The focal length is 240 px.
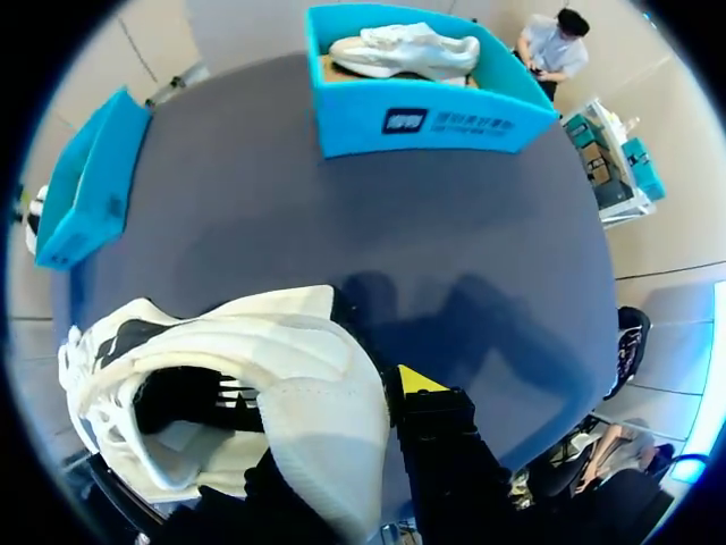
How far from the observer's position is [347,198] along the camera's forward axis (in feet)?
1.02

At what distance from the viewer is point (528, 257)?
1.154 feet

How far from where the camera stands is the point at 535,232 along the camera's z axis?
361mm

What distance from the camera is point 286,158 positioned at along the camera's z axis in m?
0.30

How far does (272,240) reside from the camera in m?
0.29

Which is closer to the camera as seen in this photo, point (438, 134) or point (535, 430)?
point (438, 134)

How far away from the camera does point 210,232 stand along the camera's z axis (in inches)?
10.78

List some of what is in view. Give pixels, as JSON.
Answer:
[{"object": "shoe", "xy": [238, 385]}]

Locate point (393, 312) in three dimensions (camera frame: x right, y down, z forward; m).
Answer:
(0.018, 0.043, 0.306)

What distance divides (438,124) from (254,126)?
290 mm

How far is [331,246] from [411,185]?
0.14 m

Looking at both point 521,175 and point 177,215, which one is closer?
point 177,215

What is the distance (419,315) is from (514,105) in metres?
0.33

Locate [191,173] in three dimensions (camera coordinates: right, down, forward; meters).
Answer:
(-0.308, -0.174, 0.272)

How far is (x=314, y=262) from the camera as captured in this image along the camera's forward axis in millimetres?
296

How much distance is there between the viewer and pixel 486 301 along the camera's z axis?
1.083 feet

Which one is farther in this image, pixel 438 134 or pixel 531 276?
pixel 531 276

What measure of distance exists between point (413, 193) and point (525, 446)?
52.0 centimetres
